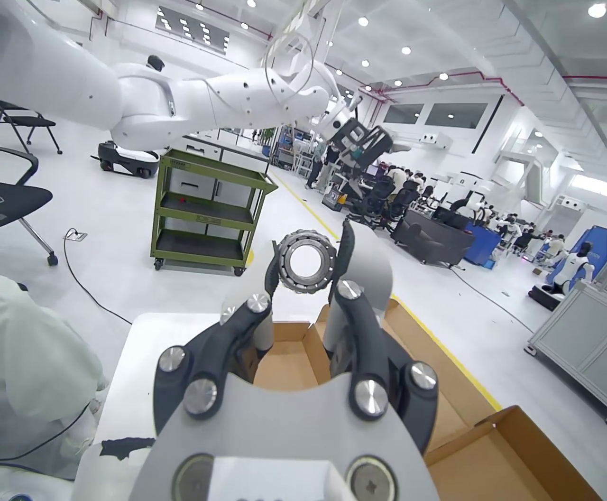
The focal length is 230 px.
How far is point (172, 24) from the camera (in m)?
5.317
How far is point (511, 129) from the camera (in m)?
4.554
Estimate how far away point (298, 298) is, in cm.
184.7
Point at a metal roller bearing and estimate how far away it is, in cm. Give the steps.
Position in the image: (298, 286)
Edges: (307, 230), (307, 293)
Apparent size = 293 − 230 = 63 px
True size ≈ 3.5 cm
Depth = focal length × true size ÷ apparent size = 230 × 3.5 ÷ 63 = 12.8 cm
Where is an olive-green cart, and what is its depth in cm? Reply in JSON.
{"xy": [201, 230], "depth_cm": 188.3}
